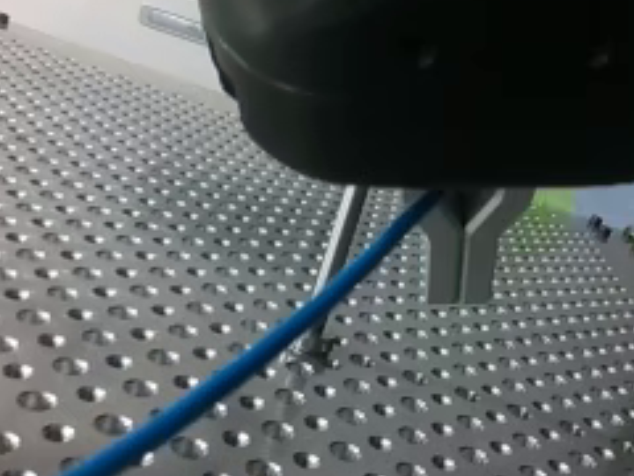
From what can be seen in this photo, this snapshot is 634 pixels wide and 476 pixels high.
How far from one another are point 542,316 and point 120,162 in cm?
22.4

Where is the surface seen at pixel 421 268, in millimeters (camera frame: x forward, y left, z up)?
(401, -52, -15)

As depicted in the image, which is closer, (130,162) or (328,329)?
(328,329)

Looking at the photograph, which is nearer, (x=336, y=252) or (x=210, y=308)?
(x=336, y=252)

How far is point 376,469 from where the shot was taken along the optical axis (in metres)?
0.222

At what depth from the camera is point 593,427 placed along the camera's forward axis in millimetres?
287

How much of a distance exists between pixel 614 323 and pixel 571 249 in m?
0.129

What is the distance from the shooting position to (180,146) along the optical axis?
47.7 centimetres

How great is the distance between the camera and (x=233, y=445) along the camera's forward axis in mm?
223

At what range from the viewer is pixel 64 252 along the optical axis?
0.986 feet

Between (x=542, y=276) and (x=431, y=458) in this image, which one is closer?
(x=431, y=458)

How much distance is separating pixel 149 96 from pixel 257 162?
0.121 metres

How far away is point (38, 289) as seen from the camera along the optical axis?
10.52 inches

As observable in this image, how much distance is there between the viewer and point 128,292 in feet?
0.931

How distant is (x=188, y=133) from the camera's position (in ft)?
1.686

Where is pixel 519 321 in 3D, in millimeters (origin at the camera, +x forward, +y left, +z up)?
(371, -95, -39)

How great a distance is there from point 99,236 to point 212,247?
47 mm

